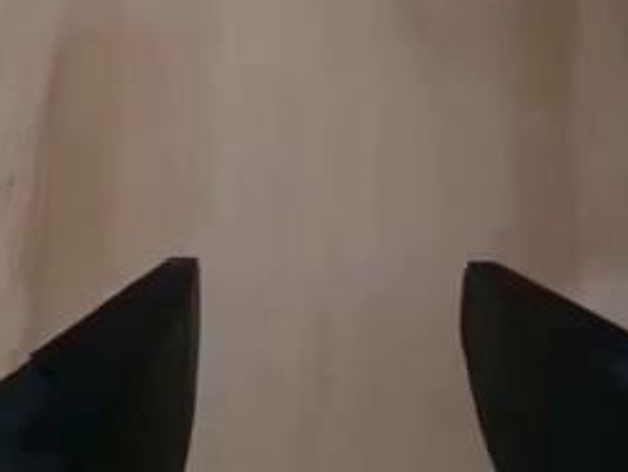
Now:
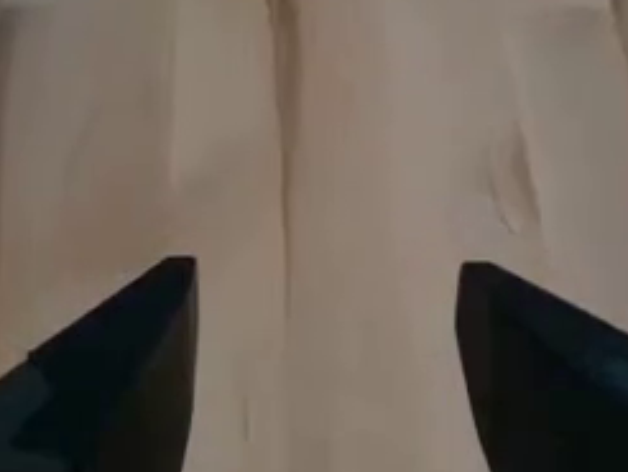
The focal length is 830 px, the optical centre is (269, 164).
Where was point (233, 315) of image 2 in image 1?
out of view
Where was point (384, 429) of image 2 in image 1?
out of view
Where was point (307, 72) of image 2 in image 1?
out of view
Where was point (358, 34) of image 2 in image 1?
out of view
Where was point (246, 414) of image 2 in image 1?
out of view
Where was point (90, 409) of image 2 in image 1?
on the gripper
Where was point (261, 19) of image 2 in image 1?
out of view
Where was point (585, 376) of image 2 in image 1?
on the gripper
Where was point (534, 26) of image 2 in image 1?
out of view
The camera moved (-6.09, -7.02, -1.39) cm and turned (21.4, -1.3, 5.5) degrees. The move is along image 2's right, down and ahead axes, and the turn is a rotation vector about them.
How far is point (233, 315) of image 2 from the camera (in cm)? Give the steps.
Match in image 1: out of view, so can't triangulate
Depth: about 29.7 cm
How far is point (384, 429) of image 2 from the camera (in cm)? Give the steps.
Match in image 1: out of view, so can't triangulate
Depth: about 26.6 cm
